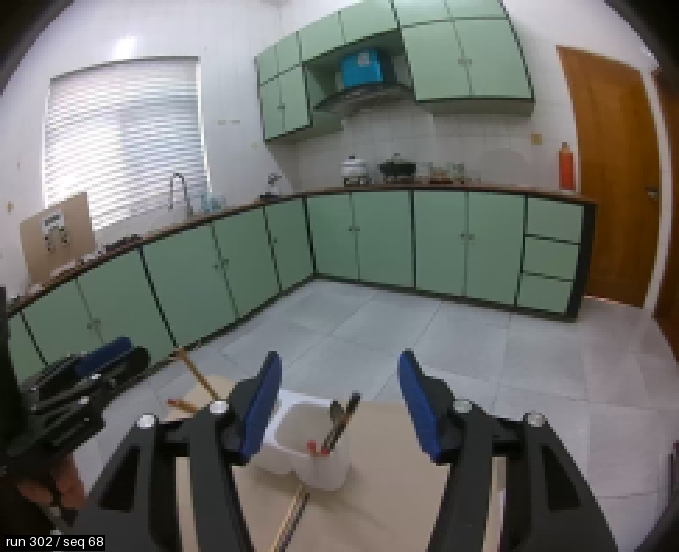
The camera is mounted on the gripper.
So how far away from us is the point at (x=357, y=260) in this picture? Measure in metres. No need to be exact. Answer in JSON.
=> {"estimate_m": 2.1}
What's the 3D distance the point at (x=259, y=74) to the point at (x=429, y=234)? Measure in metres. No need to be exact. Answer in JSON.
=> {"estimate_m": 2.3}
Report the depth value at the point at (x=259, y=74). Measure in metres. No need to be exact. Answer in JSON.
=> {"estimate_m": 1.9}
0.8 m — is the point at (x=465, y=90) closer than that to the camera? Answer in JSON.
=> {"estimate": false}
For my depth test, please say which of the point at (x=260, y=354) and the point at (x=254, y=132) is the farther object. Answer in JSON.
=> {"estimate": "point at (x=254, y=132)"}
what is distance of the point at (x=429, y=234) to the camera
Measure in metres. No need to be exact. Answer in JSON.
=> {"estimate_m": 1.6}
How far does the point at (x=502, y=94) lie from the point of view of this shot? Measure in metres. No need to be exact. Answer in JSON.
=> {"estimate_m": 1.0}
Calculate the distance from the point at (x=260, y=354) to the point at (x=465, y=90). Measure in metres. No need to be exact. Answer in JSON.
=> {"estimate_m": 2.0}
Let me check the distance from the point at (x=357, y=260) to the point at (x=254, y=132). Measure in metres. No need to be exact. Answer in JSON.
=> {"estimate_m": 1.6}
